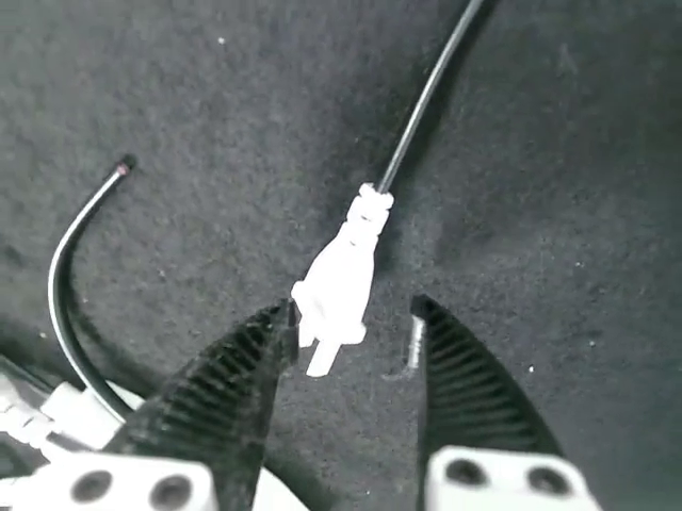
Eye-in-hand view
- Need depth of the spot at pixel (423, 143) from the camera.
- 11.8 cm.
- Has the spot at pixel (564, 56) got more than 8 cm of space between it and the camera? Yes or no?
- Yes.
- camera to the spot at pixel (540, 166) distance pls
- 12.0 cm.
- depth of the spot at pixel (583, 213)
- 12.5 cm.
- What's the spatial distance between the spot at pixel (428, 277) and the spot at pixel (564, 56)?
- 6.3 cm.
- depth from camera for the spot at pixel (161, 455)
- 8.1 cm.
